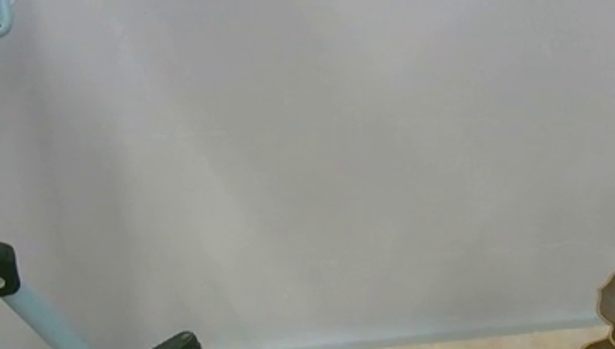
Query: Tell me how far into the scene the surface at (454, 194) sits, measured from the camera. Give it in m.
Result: 0.735
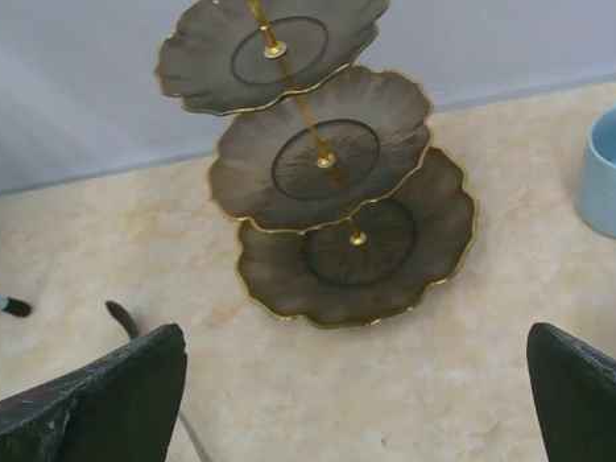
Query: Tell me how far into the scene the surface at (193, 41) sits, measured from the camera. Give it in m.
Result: 0.447
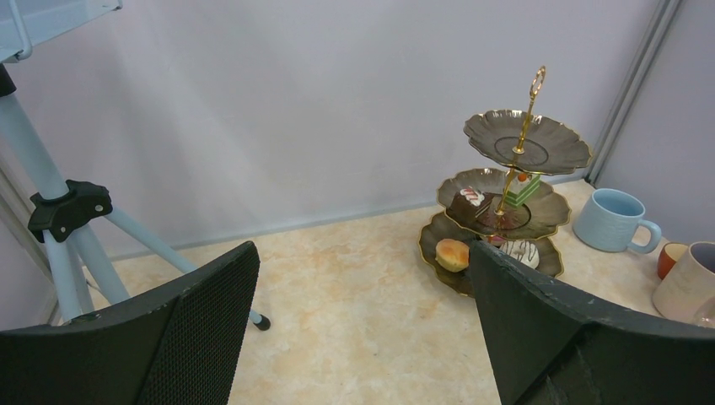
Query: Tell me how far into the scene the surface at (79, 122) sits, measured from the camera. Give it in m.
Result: 0.553
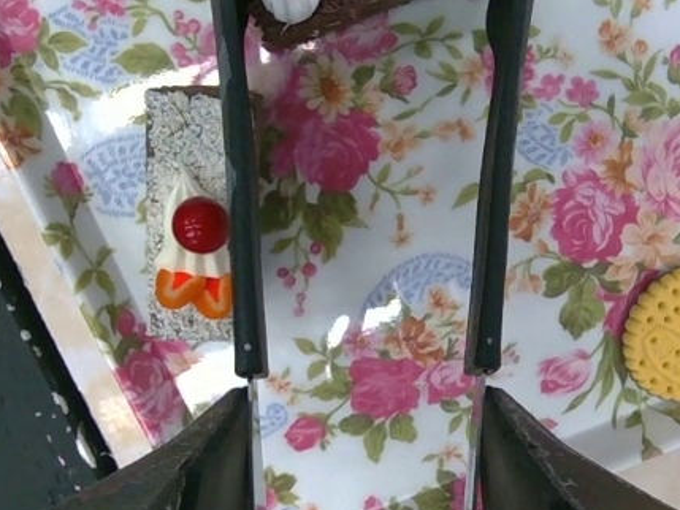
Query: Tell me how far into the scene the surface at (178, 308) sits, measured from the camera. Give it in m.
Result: 0.171
